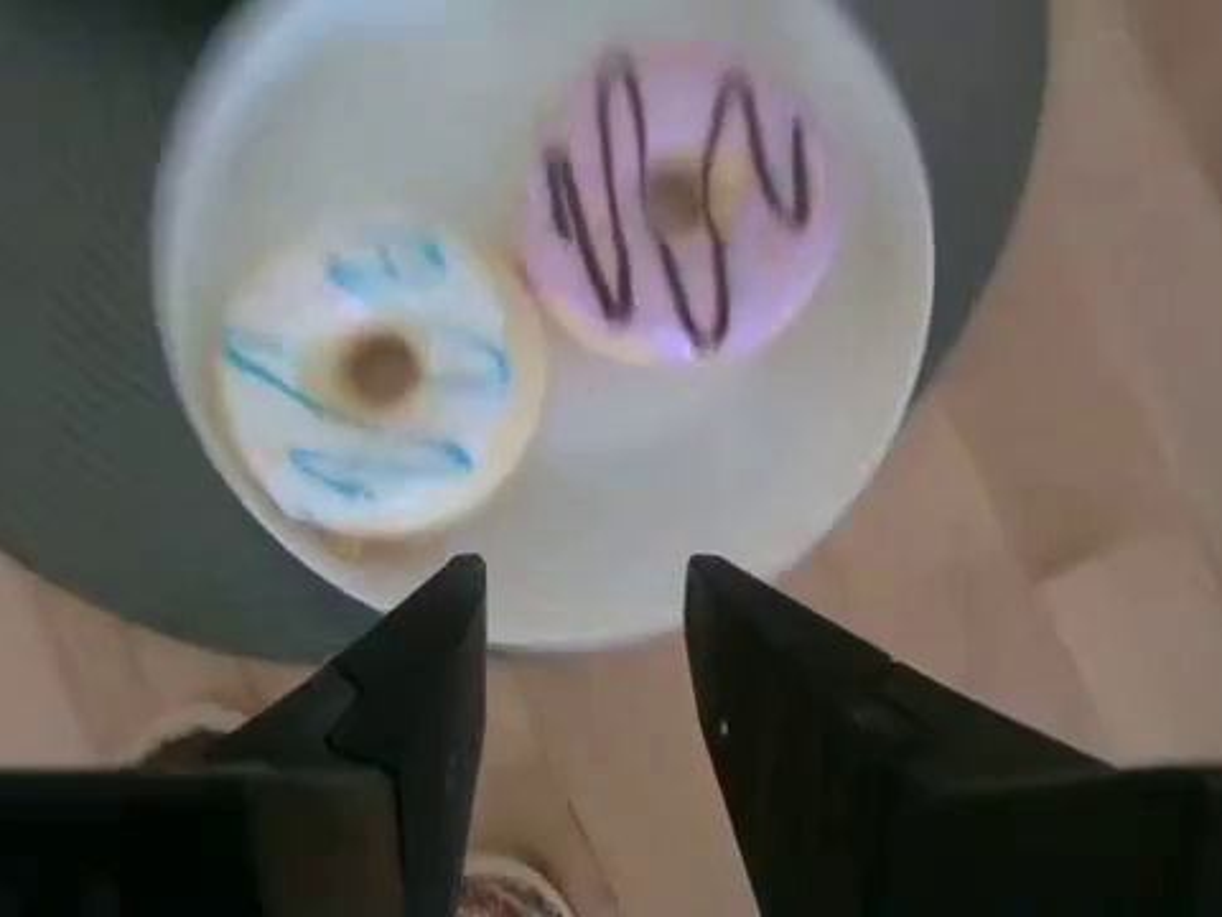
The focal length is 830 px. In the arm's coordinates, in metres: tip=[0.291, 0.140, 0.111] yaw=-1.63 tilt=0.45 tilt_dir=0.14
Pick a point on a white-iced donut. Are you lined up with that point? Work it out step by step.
White-iced donut: at (383, 342)
Going straight down, the gripper lands at: (608, 567)
Gap right in the picture ≈ -0.054 m
Gap up in the picture ≈ 0.056 m
Picture right, in the arm's axes = (cos(yaw), sin(yaw)) = (cos(-1.63), sin(-1.63)) = (-0.059, -0.998)
Picture up, in the arm's axes = (-sin(yaw), cos(yaw)) = (0.998, -0.059)
Move = gap right × picture right + gap up × picture up = -0.054 × (-0.059, -0.998) + 0.056 × (0.998, -0.059) = (0.059, 0.051) m
Goal = tip + move = (0.291, 0.140) + (0.059, 0.051) = (0.350, 0.191) m
Length of the move = √(0.059² + 0.051²) = 0.078 m
Lined up (within 0.02 m)? 0.078 ≥ 0.02, so no
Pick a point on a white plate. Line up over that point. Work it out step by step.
White plate: at (370, 103)
Going straight down, the gripper lands at: (608, 567)
Gap right in the picture ≈ -0.064 m
Gap up in the picture ≈ 0.126 m
Picture right, in the arm's axes = (cos(yaw), sin(yaw)) = (cos(-1.63), sin(-1.63)) = (-0.059, -0.998)
Picture up, in the arm's axes = (-sin(yaw), cos(yaw)) = (0.998, -0.059)
Move = gap right × picture right + gap up × picture up = -0.064 × (-0.059, -0.998) + 0.126 × (0.998, -0.059) = (0.130, 0.056) m
Goal = tip + move = (0.291, 0.140) + (0.130, 0.056) = (0.421, 0.196) m
Length of the move = √(0.130² + 0.056²) = 0.142 m
Lined up already (within 0.02 m)? 0.142 ≥ 0.02, so no
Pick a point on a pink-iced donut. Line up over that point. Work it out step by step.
Pink-iced donut: at (683, 207)
Going straight down, the gripper lands at: (608, 567)
Gap right in the picture ≈ 0.020 m
Gap up in the picture ≈ 0.089 m
Picture right, in the arm's axes = (cos(yaw), sin(yaw)) = (cos(-1.63), sin(-1.63)) = (-0.059, -0.998)
Picture up, in the arm's axes = (-sin(yaw), cos(yaw)) = (0.998, -0.059)
Move = gap right × picture right + gap up × picture up = 0.020 × (-0.059, -0.998) + 0.089 × (0.998, -0.059) = (0.088, -0.025) m
Goal = tip + move = (0.291, 0.140) + (0.088, -0.025) = (0.379, 0.115) m
Length of the move = √(0.088² + (-0.025)²) = 0.091 m
Lined up already (within 0.02 m)? 0.091 ≥ 0.02, so no
